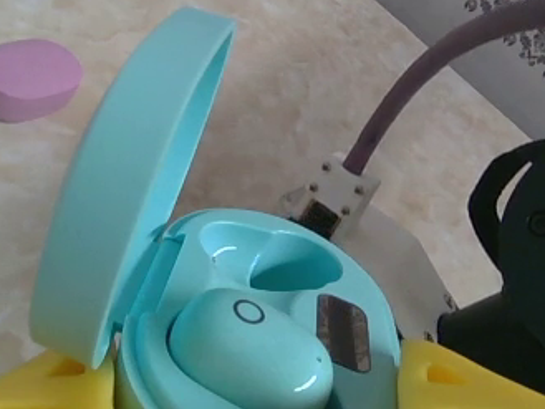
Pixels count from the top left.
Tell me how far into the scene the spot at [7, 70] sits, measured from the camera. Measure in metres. 0.332
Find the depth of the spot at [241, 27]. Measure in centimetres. 53.1
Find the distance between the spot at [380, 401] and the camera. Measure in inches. 3.4
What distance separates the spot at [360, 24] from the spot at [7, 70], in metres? 0.414
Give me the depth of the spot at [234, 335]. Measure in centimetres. 8.0
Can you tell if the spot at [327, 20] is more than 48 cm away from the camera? yep
